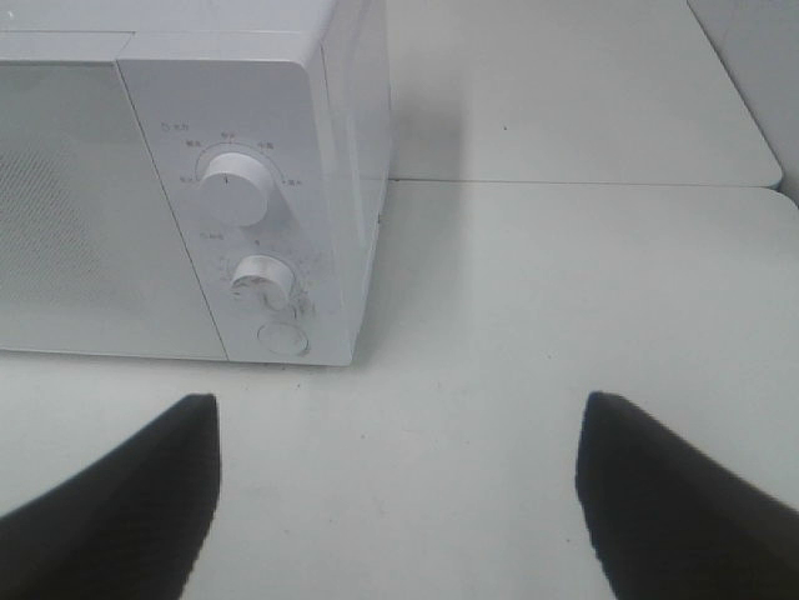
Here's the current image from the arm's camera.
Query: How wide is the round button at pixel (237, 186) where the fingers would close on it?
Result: approximately 0.034 m
